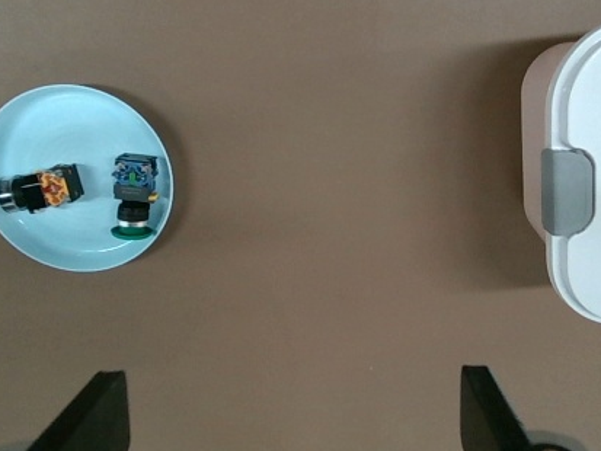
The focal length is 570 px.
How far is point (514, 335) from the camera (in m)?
0.60
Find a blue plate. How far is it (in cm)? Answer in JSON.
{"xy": [56, 124], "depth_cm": 53.5}
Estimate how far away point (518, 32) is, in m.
0.53
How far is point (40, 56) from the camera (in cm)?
52.2
